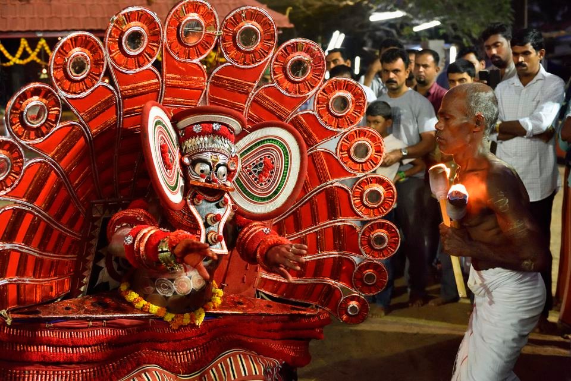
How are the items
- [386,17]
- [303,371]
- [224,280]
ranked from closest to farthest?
[224,280] < [303,371] < [386,17]

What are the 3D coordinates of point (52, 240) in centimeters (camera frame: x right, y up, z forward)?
(-93, -20, 281)

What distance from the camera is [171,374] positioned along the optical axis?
109 inches

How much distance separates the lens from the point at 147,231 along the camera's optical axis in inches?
101

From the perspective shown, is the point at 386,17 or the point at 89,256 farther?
the point at 386,17

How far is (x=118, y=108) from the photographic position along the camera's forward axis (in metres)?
2.83

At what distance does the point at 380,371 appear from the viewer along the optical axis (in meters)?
4.09

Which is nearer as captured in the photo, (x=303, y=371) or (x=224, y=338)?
(x=224, y=338)

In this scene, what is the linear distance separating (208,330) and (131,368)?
0.35 metres

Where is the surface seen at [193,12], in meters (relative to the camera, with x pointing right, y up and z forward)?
(-0.37, 0.72, 2.82)

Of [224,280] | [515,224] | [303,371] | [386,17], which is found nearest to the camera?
[515,224]

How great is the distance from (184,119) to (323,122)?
65 centimetres

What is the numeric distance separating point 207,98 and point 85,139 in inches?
21.8

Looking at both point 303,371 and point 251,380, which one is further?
point 303,371

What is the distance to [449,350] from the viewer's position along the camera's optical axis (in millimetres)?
4426

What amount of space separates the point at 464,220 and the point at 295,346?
0.91 metres

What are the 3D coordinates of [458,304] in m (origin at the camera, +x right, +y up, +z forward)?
(1.32, -0.87, 5.36)

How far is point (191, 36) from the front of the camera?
285 cm

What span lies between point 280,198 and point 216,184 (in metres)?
0.34

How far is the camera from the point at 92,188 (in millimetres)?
2918

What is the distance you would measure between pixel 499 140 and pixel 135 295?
286 centimetres

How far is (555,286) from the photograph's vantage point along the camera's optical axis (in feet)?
19.2

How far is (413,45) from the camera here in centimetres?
1470
